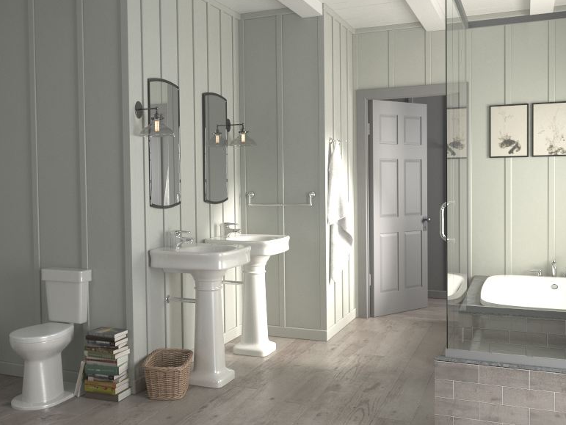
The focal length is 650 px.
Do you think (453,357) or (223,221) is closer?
(453,357)

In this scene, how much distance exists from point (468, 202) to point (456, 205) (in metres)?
0.06

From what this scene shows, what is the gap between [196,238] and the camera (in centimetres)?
485

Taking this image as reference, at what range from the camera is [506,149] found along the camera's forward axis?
3187mm

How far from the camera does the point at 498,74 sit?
318 centimetres

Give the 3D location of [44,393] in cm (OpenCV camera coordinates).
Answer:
(-144, 110, 383)

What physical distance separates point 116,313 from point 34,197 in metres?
0.98

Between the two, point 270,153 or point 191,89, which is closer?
point 191,89

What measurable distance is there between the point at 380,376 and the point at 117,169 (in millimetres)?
2256

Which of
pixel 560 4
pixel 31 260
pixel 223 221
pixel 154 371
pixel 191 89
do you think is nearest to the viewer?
pixel 560 4

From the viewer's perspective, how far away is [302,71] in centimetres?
543

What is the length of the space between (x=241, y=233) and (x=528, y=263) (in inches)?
115

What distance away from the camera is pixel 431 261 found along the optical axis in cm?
747

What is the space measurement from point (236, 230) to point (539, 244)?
249 centimetres

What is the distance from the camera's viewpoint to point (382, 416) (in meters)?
3.77

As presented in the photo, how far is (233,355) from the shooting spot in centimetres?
499

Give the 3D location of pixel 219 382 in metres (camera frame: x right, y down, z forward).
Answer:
(-0.42, 1.10, 4.20)

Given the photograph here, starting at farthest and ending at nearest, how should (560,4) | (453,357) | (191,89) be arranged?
(191,89) > (453,357) > (560,4)

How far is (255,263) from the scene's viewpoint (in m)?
4.99

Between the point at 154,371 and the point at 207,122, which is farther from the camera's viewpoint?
the point at 207,122

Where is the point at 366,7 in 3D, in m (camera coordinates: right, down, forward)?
(0.70, -1.72, 5.53)

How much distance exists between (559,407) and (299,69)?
10.8 ft

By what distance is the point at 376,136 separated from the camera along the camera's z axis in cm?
636
